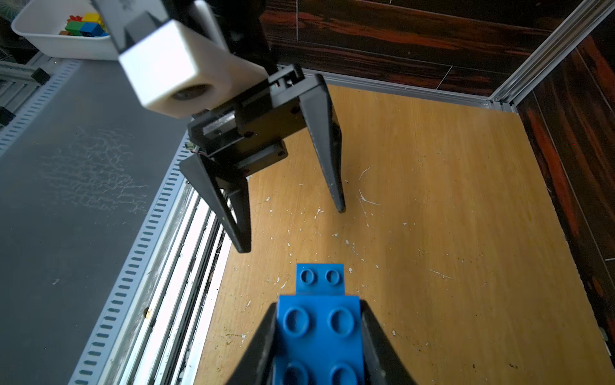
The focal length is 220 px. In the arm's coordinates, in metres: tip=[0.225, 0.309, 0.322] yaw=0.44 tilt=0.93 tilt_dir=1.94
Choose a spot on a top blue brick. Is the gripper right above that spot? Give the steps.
Top blue brick: pixel (319, 332)
Where the gripper would land: (312, 313)
Gap right in the image: about 0.000 m
Gap up in the image: about -0.004 m
Image right, in the arm's axes = (cos(yaw), sin(yaw)) = (cos(0.44), sin(0.44)) = (0.905, 0.426)
Image up, in the arm's axes = (-sin(yaw), cos(yaw)) = (-0.426, 0.905)
Move = gap right * image right + gap up * image up = 0.000 * (0.905, 0.426) + (-0.004) * (-0.426, 0.905) = (0.002, -0.004) m
New position = tip + move = (0.225, 0.309) + (0.002, -0.004) = (0.227, 0.305) m
Length of the move = sqrt(0.002^2 + (-0.004)^2) = 0.004 m
Lined up (within 0.02 m)? 0.004 < 0.02, so yes
